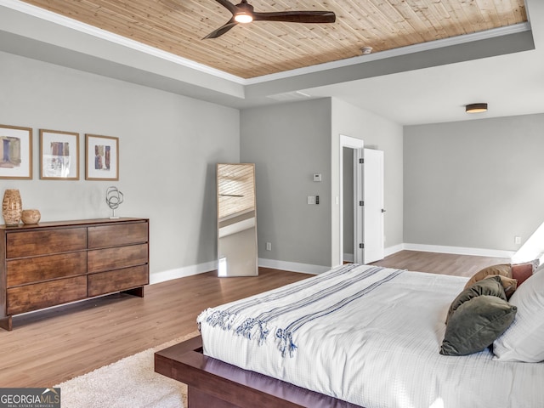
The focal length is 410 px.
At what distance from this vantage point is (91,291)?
4156 millimetres

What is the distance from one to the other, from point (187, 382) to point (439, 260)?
595 centimetres

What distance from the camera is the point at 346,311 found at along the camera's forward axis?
7.31ft

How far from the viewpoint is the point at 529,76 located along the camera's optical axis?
4758 mm

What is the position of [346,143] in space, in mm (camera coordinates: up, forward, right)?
(912, 6086, 1116)

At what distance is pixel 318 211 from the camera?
593cm

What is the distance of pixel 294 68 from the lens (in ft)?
17.6

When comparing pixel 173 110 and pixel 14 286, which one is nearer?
pixel 14 286

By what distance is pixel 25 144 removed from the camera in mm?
4094

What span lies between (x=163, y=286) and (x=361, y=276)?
303 centimetres

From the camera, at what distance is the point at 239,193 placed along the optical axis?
6.07 m

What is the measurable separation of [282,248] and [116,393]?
407 centimetres

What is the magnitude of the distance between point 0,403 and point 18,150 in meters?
2.62

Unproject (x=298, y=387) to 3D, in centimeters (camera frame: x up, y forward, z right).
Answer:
(-83, 184, 12)

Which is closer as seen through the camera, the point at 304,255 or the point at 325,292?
the point at 325,292

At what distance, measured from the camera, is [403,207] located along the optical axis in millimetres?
8336

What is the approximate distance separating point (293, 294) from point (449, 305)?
91cm

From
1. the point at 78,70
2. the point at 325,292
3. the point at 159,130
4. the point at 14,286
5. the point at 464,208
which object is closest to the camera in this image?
the point at 325,292

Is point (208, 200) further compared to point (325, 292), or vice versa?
point (208, 200)

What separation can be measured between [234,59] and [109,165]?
6.48ft

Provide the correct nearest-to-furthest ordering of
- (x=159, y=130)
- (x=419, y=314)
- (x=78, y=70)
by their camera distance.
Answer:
(x=419, y=314), (x=78, y=70), (x=159, y=130)

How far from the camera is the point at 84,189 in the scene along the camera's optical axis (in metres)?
4.62

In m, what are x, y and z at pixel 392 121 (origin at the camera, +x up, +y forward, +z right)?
(1.57, 7.74, 2.30)
